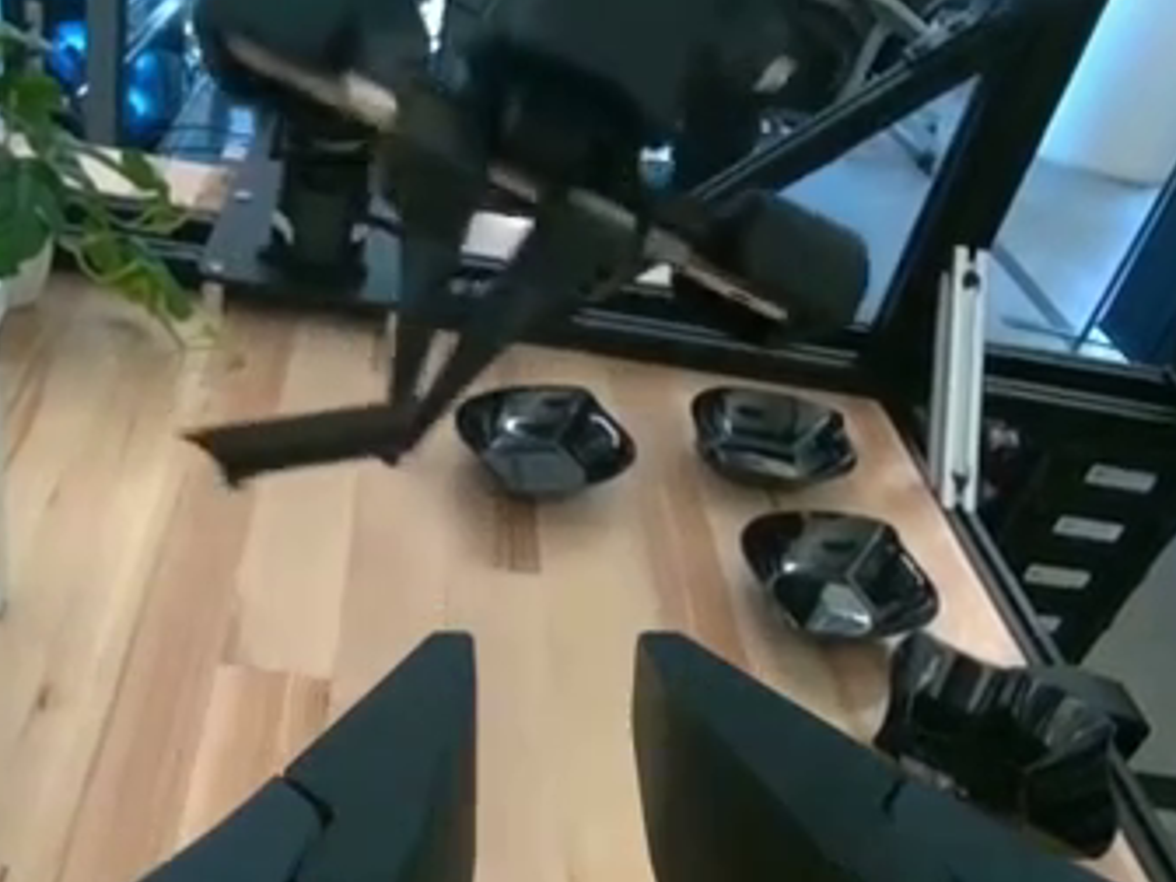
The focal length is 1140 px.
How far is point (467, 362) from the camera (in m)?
0.307
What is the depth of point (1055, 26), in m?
0.576
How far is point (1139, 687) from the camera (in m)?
1.815
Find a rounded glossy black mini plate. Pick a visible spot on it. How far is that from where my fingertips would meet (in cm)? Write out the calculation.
Where the fingertips would meet: at (564, 693), depth ≈ 11.0 cm
Rounded glossy black mini plate: at (540, 432), depth ≈ 55.0 cm
Forward = object depth - fingertip depth = 55.0 - 11.0 = 44.0 cm
Right of the fingertips ≈ 3.0 cm
Down from the fingertips ≈ -4.9 cm
Distance = sqrt(forward^2 + right^2 + down^2) = sqrt(44.0^2 + 3.0^2 + (-4.9)^2) = 44.4 cm
